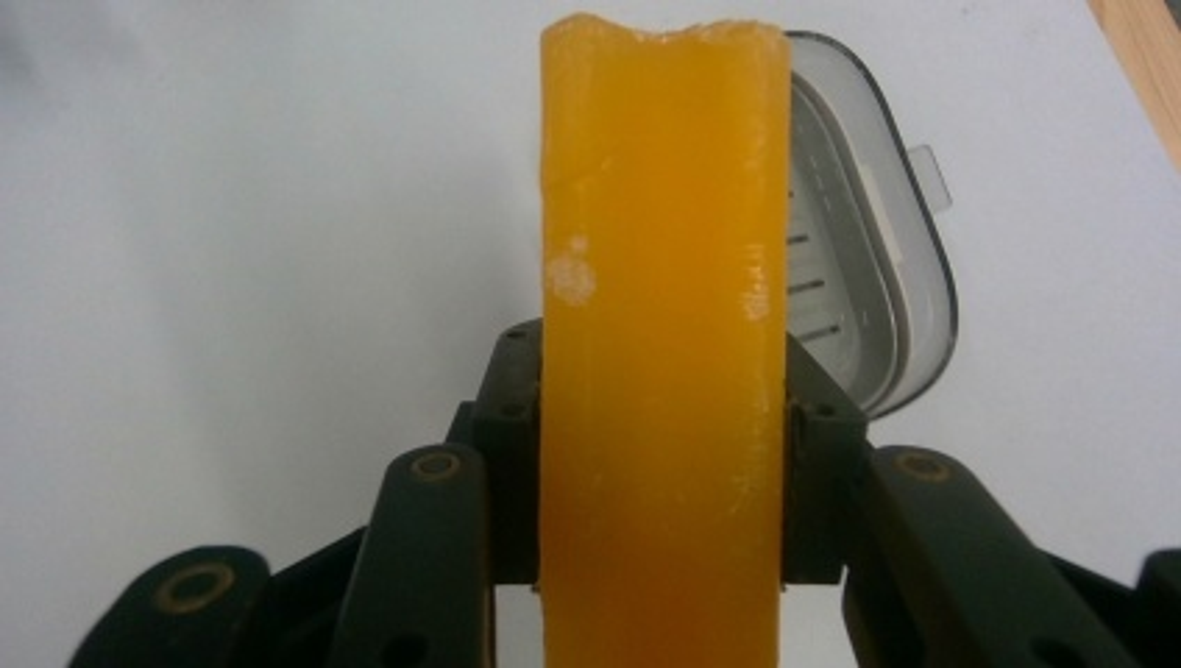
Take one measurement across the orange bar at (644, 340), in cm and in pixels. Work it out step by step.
Real size ≈ 3.0 cm
Endpoints: (544, 340), (784, 340)
Size in the image = 784 − 544 = 240 px
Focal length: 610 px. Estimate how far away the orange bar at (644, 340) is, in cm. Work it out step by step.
Depth = focal length × real size ÷ size in the image = 610 × 3.0 ÷ 240 = 7.6 cm
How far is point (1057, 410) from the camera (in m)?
0.233
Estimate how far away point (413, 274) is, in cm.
22.2
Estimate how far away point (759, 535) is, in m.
0.075
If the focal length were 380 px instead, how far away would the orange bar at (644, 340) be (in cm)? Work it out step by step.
Depth = focal length × real size ÷ size in the image = 380 × 3.0 ÷ 240 = 4.8 cm
